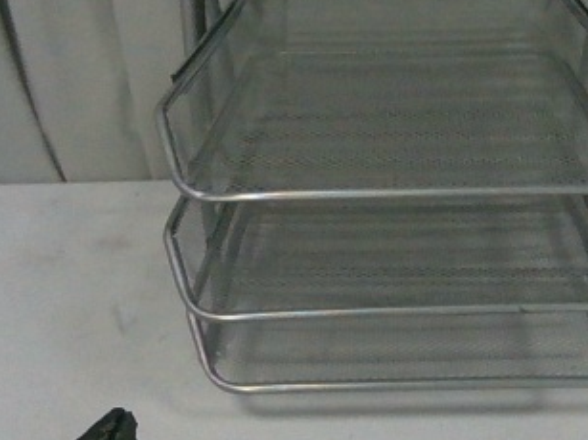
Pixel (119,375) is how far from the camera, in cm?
About 51.3cm from the camera.

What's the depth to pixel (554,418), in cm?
Roughly 44.8cm from the viewpoint.

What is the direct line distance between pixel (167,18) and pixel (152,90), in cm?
~7.0cm

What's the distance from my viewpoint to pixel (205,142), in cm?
Roughly 46.0cm from the viewpoint.

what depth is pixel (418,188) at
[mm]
Approximately 383mm.

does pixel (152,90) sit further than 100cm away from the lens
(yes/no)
No.

